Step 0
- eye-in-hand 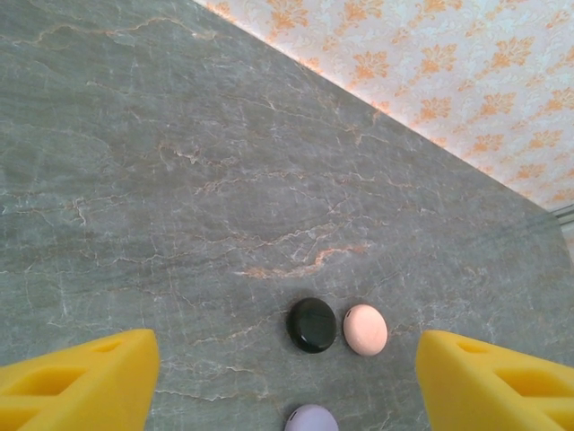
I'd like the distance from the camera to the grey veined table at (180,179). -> 32.2 cm
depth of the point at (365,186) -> 46.0 cm
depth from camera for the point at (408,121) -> 59.9 cm
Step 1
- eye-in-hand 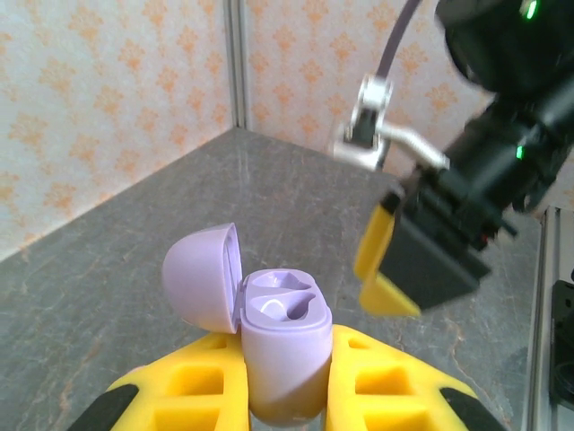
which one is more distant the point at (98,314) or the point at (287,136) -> the point at (287,136)
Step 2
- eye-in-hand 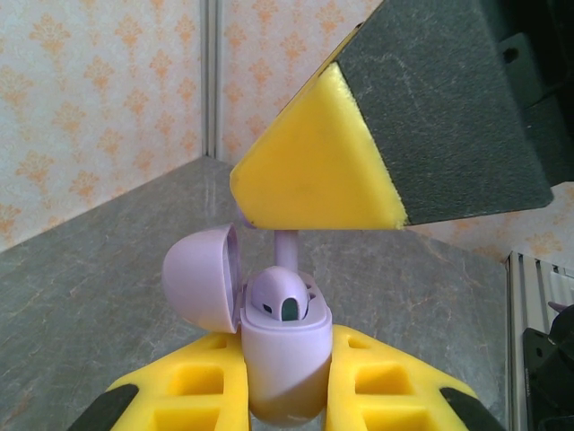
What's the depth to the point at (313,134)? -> 7.0 cm
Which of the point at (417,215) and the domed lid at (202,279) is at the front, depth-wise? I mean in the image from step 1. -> the domed lid at (202,279)
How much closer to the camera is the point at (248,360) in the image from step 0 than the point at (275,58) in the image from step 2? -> 45.3 cm
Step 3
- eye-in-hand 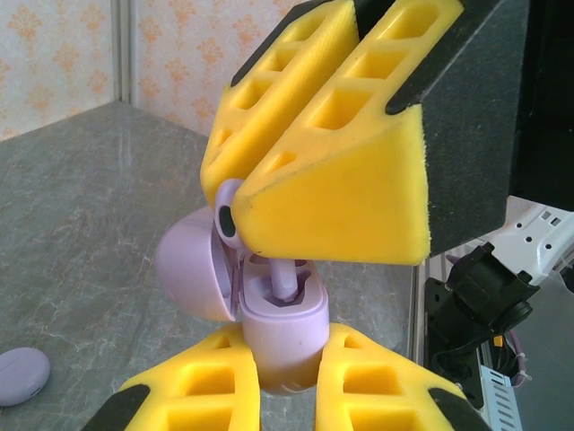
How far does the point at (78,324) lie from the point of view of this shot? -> 37.2 cm
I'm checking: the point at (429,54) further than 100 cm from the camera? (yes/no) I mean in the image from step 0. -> no
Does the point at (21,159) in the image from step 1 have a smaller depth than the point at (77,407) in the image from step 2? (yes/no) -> no
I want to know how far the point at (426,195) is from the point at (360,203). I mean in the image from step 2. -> 1.3 cm
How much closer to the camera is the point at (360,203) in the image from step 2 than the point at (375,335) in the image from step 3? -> 39.1 cm
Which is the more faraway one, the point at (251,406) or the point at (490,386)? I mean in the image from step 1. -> the point at (490,386)
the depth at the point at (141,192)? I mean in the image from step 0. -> 29.8 cm
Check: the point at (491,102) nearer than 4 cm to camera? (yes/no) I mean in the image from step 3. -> no
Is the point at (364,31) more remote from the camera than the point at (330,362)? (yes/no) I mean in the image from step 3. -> yes
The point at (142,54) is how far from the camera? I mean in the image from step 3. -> 77.4 cm
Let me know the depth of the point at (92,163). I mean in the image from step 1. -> 64.5 cm
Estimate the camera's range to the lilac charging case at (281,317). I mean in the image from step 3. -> 7.1 cm
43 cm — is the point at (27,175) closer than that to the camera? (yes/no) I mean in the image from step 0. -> yes
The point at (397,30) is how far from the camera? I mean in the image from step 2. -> 6.3 cm
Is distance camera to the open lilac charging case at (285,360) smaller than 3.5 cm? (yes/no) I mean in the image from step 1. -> no
